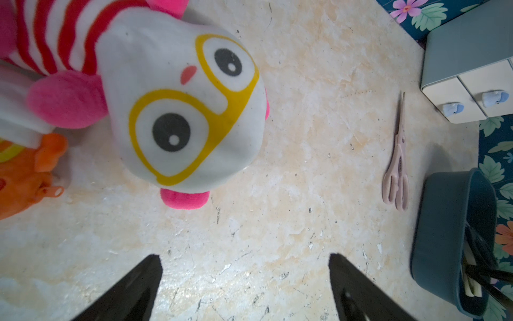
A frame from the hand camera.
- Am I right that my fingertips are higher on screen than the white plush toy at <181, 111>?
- No
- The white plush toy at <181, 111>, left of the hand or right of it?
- Left
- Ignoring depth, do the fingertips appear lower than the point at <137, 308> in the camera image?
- No
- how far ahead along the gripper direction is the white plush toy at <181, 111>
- 4.1 centimetres
